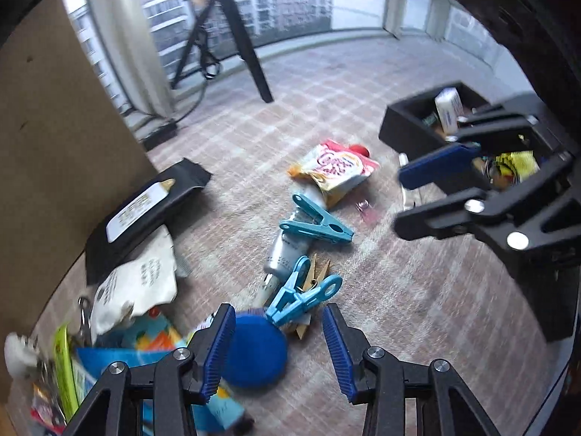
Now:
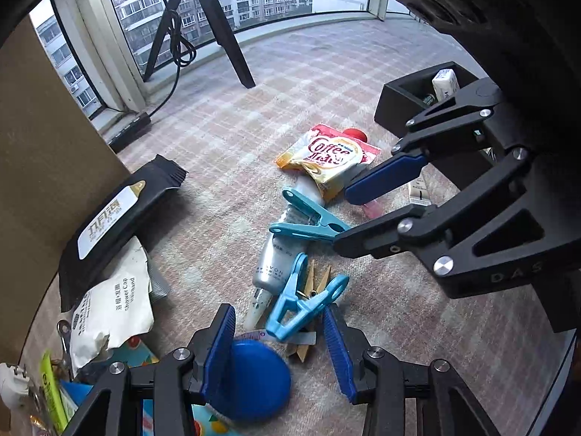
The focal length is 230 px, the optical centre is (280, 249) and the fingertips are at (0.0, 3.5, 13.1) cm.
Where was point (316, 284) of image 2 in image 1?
[316, 274]
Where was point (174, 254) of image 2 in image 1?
[196, 243]
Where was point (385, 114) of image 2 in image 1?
[388, 132]
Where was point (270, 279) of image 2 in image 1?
[279, 267]
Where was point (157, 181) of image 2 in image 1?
[184, 180]
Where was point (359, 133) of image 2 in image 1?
[362, 149]
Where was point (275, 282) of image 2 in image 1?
[283, 269]
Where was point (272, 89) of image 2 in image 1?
[288, 105]
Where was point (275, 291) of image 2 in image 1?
[282, 278]
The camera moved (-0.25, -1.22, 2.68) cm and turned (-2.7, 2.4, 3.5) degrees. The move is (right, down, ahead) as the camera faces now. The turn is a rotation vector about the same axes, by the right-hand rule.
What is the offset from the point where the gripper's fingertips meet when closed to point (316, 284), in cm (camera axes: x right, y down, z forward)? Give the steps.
Same point in image 1: (316, 274)
Lens distortion: small
With the camera's turn undone = (316, 274) rotated by (2.7, -2.4, -3.5) degrees = (307, 261)
Disparity in y = 261 - 284 = -23 px
Pixels from centre = 261 - 249 = 12 px
Depth = (focal length · move down - pixels from centre · move ahead) / disparity = (230 · (-1.22) - 12 · 2.68) / (-23) = (-280.6 - 32.16) / (-23) = -312.76 / (-23) = 13.6 cm
Right of the camera = (x - centre x) · depth / focal length = (316 - 280) · 13.6 / 230 = 2.1 cm
Down from the camera = (y - centre y) · depth / focal length = (284 - 249) · 13.6 / 230 = 2.1 cm
Offset = (right, down, depth) - fingertips = (2.1, 2.1, 13.6) - (0.0, 3.5, 13.1) = (2.1, -1.4, 0.5) cm
Is that point where the fingertips would close? maybe
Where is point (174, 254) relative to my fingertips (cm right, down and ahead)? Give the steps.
Same point in image 1: (196, 243)
Lens distortion: too large to triangulate
Depth ≈ 15.2 cm
Right of the camera ≈ -7.6 cm
Down from the camera ≈ 0.4 cm
Offset = (right, down, depth) - fingertips = (-7.6, 0.4, 15.2) - (0.0, 3.5, 13.1) = (-7.6, -3.1, 2.1) cm
Is that point where the fingertips would close? no
